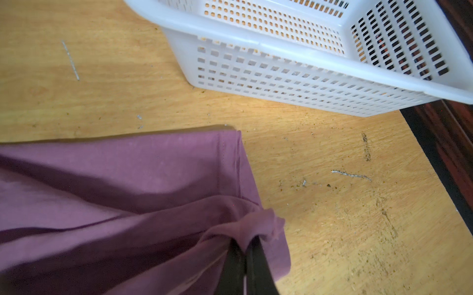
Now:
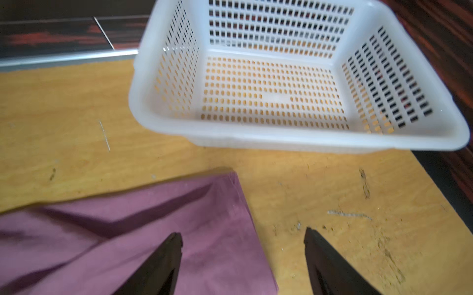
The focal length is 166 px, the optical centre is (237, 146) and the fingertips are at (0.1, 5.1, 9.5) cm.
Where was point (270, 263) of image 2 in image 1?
[275, 217]
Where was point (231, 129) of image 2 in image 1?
[258, 38]
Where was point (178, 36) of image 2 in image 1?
out of view
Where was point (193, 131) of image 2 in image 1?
[209, 29]
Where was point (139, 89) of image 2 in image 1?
out of view
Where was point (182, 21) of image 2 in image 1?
out of view
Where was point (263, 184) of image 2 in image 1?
[269, 138]
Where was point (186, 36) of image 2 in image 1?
out of view
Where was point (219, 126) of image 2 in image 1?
[242, 32]
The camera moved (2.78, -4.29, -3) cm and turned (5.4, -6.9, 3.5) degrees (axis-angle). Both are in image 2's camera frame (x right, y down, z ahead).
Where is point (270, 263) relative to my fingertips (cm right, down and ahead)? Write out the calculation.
Match in image 1: (275, 217)
Lens distortion: small
Without the rotation = (275, 217) rotated by (-5.4, 6.9, -3.5) degrees = (304, 236)
Parallax in x = 304 - 270 = 34 px
Pixels from centre = 304 - 237 = 67 px
Depth = (focal length * move right - pixels from centre * move ahead) / parallax = (166 * 2.78 - 67 * (-3)) / 34 = (461.48 - (-201)) / 34 = 662.48 / 34 = 19.5 cm
Right of the camera ≈ 3.9 cm
Down from the camera ≈ 12.8 cm
Offset = (right, down, depth) - fingertips = (3.9, 12.8, 19.5) - (0.1, 5.1, 9.5) = (3.8, 7.7, 10.0) cm
Between the fingers? no
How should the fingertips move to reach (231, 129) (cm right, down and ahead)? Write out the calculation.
Match in image 1: (258, 38)
Lens distortion: small
Without the rotation = (258, 38) rotated by (-5.4, 6.9, -3.5) degrees = (271, 56)
Parallax in y = 56 - 129 = -73 px
Pixels from centre = 56 - 146 = -90 px
Depth = (focal length * move down - pixels from centre * move ahead) / parallax = (166 * (-4.29) - (-90) * (-3)) / (-73) = (-712.14 - 270) / (-73) = -982.14 / (-73) = 13.5 cm
Right of the camera = (x - centre x) * depth / focal length = (231 - 237) * 13.5 / 166 = -0.5 cm
Down from the camera = (y - centre y) * depth / focal length = (129 - 146) * 13.5 / 166 = -1.4 cm
Offset = (right, down, depth) - fingertips = (-0.5, -1.4, 13.5) - (0.1, 5.1, 9.5) = (-0.6, -6.5, 4.0) cm
Between the fingers? no
